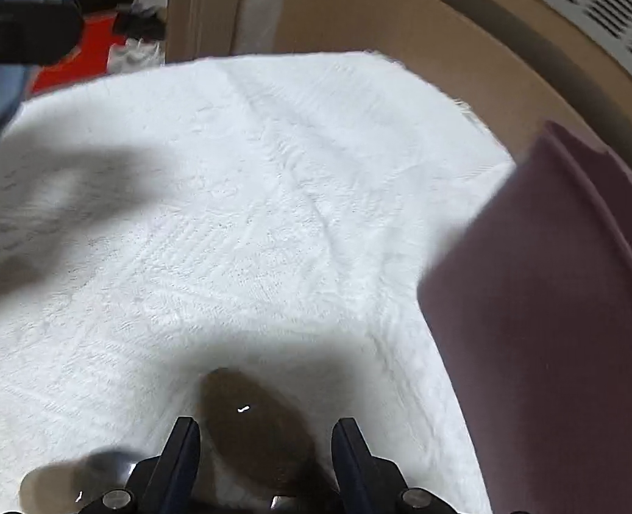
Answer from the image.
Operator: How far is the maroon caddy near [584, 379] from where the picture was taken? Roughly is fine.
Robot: Around 10 centimetres.
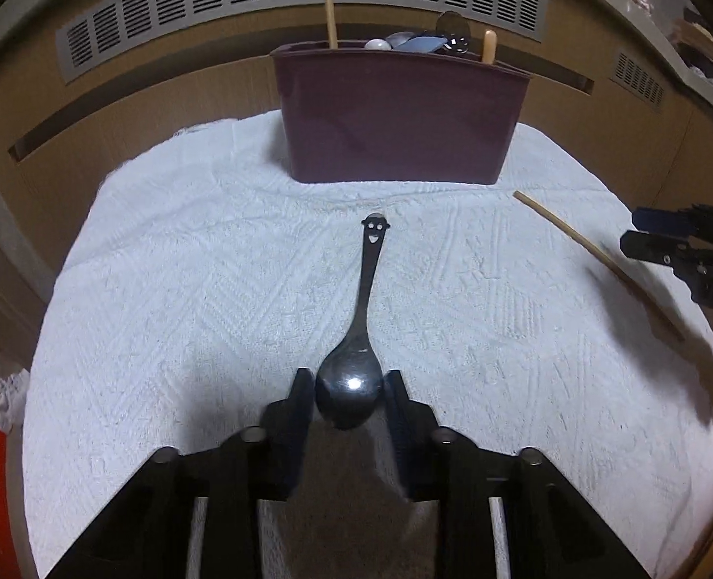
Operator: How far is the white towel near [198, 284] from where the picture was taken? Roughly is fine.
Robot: Around 16 centimetres.
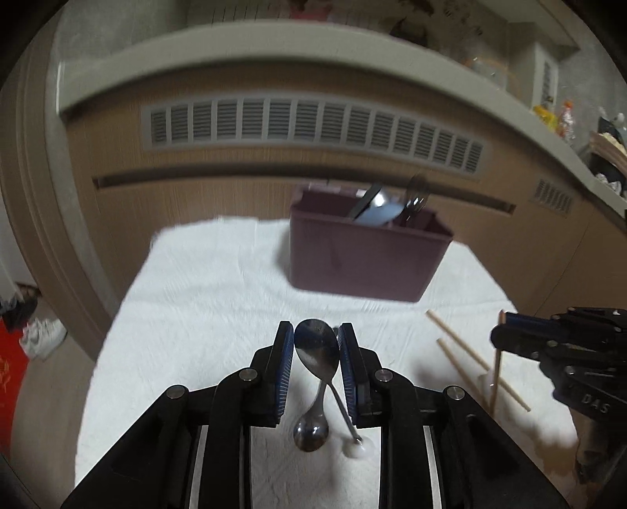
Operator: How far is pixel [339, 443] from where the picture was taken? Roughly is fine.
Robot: Around 16 centimetres.
